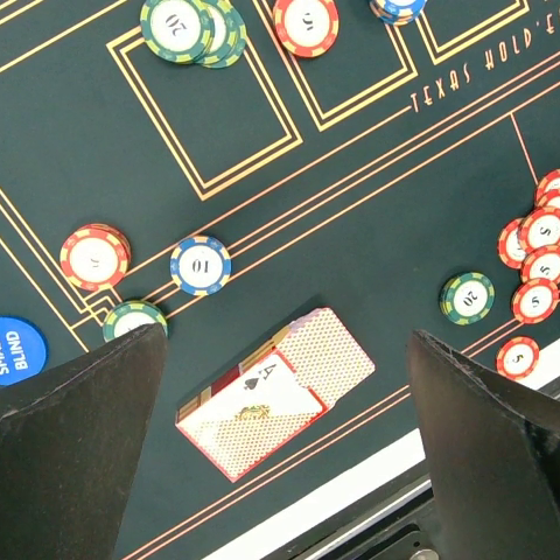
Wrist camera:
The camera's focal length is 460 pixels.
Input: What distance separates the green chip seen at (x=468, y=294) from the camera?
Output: About 0.345 m from the camera.
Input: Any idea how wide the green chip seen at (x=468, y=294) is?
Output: About 0.043 m.
